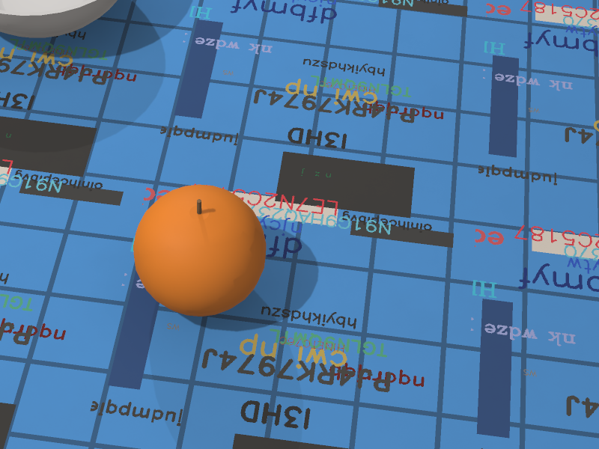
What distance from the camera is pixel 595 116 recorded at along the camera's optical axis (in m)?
0.859

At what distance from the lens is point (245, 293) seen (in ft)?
2.366

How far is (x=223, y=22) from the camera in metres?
0.895

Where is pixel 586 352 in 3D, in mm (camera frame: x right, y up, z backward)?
(164, -73, -745)

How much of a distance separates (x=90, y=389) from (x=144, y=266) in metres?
0.074

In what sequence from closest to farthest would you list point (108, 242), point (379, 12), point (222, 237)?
point (222, 237), point (108, 242), point (379, 12)

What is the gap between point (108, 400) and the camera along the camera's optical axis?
711 mm

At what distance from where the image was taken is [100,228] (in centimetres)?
78.2

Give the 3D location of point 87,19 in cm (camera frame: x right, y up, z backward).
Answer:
(-13.7, 13.2, -84.5)

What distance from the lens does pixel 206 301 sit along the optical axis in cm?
70.9

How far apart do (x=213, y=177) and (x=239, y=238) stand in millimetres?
112

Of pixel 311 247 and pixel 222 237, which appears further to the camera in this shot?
pixel 311 247

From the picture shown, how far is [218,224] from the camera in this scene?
0.704 metres

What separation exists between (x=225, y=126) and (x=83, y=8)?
0.116 metres

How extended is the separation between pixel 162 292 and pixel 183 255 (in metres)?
0.028

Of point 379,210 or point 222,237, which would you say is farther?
point 379,210

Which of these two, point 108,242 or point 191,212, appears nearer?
point 191,212

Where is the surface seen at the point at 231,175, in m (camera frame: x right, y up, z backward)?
(-0.042, 0.030, -0.812)

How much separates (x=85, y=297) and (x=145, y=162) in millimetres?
107

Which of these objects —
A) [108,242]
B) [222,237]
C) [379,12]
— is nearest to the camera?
[222,237]

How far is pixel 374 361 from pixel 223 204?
0.123 metres

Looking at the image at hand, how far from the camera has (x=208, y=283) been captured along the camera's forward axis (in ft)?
2.301

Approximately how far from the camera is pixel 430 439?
0.706 m
